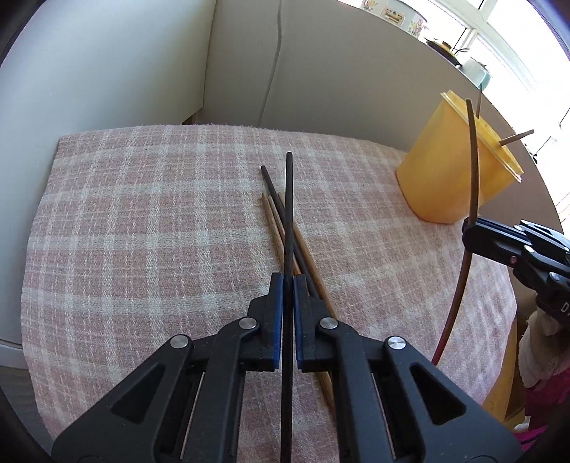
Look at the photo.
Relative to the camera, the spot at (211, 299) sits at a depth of 131 mm.
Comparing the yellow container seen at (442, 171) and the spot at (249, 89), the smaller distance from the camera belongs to the yellow container seen at (442, 171).
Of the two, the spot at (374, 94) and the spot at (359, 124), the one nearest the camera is the spot at (374, 94).
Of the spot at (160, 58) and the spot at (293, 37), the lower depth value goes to the spot at (160, 58).
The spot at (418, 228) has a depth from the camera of 225 mm.
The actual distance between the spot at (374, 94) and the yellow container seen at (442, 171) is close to 210 mm.
